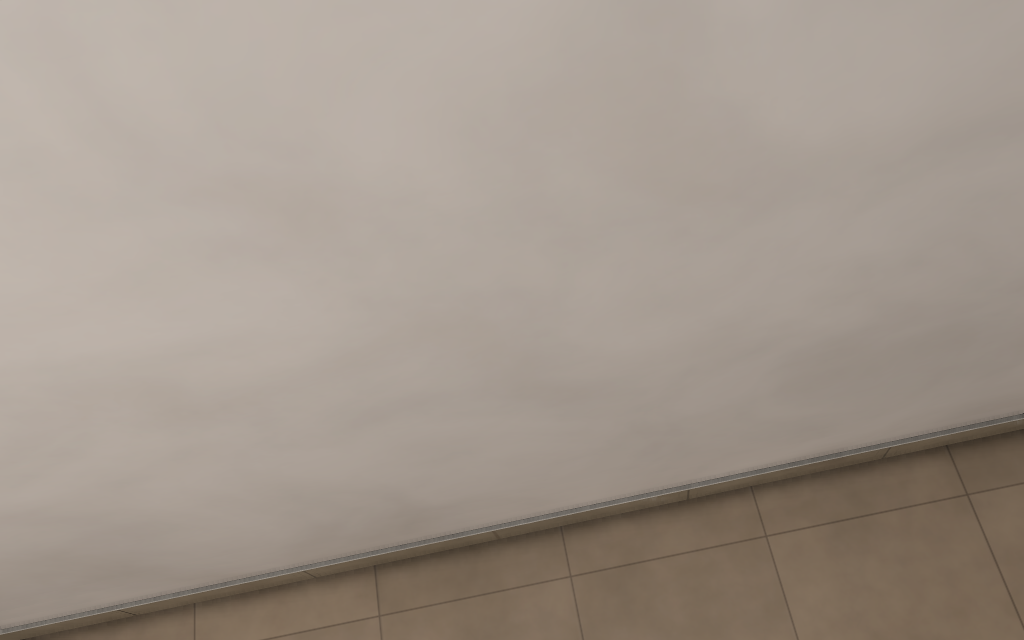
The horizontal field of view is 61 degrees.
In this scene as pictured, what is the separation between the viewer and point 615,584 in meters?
1.762

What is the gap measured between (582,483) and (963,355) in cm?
67.5

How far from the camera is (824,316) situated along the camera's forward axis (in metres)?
1.146

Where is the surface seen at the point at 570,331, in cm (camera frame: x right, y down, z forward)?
(7.1, 1.4, 105.9)

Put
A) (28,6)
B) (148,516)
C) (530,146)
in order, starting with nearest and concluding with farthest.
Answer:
(28,6)
(530,146)
(148,516)

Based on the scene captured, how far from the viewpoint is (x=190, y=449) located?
1179 millimetres

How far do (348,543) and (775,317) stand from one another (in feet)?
3.236

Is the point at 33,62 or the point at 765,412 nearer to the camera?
the point at 33,62

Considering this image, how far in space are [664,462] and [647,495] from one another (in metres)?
0.182

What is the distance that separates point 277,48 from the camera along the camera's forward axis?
23.66 inches

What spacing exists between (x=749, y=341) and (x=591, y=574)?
0.791 m

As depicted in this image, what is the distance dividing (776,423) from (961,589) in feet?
1.775

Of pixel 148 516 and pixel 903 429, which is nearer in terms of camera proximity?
pixel 148 516

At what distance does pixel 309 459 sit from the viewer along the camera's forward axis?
1.284 meters

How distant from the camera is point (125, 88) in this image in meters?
0.609

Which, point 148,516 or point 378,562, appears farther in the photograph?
point 378,562

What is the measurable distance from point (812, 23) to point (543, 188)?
0.854 ft

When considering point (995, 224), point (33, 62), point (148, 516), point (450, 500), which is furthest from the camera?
point (450, 500)

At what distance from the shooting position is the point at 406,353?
1037 millimetres

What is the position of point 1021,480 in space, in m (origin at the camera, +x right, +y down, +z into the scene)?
(1.006, 0.317, 1.728)

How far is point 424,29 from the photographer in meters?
0.608

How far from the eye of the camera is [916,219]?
96.1 centimetres

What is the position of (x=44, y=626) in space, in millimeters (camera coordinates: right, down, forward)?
(-983, 644, 1840)
